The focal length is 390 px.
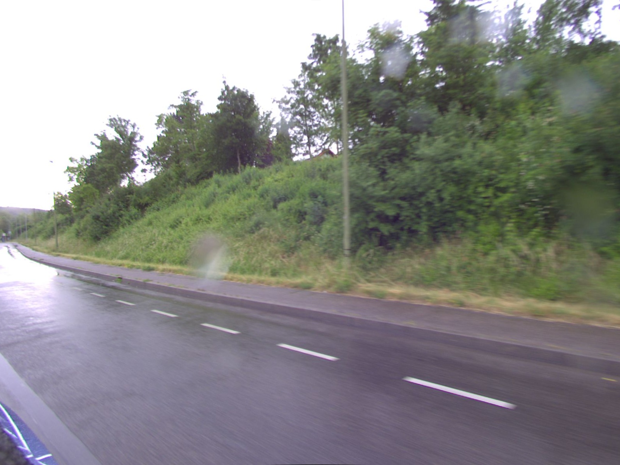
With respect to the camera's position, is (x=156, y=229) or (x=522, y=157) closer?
(x=522, y=157)

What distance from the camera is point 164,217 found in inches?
983

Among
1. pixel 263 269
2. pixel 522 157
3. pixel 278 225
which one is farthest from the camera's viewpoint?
pixel 278 225

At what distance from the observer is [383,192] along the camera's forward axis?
9.89 m

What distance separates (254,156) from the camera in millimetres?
35265

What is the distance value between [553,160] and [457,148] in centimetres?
219

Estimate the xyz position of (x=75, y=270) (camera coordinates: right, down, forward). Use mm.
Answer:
(-10708, 1702, 17935)

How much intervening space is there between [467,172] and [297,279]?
521 cm

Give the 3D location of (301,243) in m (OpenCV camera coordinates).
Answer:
(-0.29, 0.38, 14.00)

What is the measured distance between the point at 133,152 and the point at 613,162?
107 feet

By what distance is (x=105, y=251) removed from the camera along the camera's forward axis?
2540 cm

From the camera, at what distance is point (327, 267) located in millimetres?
11371

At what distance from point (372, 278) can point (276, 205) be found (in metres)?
8.67

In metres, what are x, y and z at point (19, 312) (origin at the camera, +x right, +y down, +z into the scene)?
(-6.00, 1.61, 8.15)

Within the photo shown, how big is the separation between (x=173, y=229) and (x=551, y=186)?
18549mm

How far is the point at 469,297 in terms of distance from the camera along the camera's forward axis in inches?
284

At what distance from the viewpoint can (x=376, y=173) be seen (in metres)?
10.3

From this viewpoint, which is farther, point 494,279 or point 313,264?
point 313,264

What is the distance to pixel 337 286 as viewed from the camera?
29.9 feet

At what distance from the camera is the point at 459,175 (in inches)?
374

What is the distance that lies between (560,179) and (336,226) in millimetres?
6351

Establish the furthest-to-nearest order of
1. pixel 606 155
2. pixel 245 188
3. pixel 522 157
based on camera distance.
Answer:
pixel 245 188 → pixel 522 157 → pixel 606 155

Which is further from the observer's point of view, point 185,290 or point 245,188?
point 245,188
